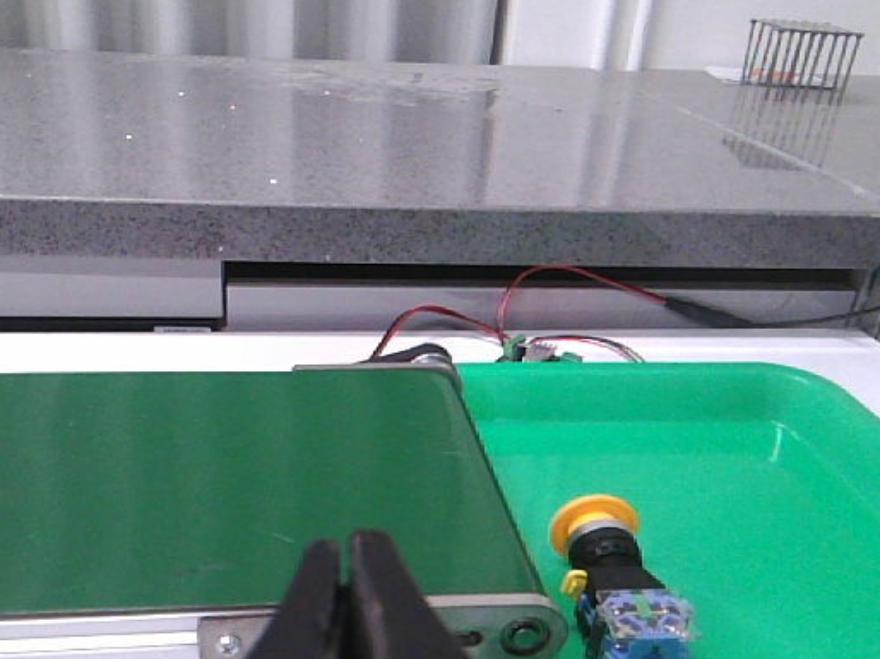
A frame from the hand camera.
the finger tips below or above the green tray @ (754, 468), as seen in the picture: Below.
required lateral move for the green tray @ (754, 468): Right.
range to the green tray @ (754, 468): 45 centimetres.
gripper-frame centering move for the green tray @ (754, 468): Right: 21 centimetres / down: 14 centimetres.
